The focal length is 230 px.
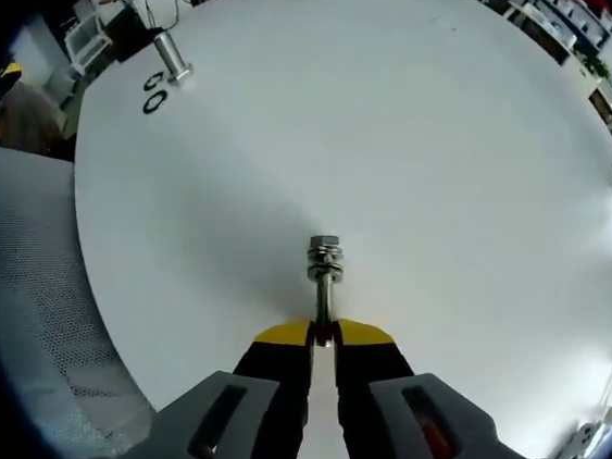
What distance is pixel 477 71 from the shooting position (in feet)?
0.576

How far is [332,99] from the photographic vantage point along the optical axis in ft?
0.541

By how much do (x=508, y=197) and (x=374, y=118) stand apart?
0.430ft

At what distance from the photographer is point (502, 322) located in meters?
0.111

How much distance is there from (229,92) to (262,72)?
0.038m

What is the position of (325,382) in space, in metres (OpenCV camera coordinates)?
(0.010, 0.091, 0.115)

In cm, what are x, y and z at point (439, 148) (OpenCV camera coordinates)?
(10.2, -6.2, 14.8)

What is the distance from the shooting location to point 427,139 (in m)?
0.150

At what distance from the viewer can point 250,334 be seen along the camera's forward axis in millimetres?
125

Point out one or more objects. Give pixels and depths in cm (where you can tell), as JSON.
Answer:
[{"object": "white table", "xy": [411, 133], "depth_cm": 15.2}, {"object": "threaded stud", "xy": [323, 273], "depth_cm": 12.2}, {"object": "mesh chair seat", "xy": [30, 285]}]

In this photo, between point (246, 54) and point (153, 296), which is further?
point (246, 54)

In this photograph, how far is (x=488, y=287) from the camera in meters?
0.119

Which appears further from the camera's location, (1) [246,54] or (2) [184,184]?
(1) [246,54]

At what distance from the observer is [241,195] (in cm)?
14.8

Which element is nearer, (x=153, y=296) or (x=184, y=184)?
(x=153, y=296)

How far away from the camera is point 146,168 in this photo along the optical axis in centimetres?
16.2

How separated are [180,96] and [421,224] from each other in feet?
0.817

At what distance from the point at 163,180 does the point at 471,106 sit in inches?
11.37
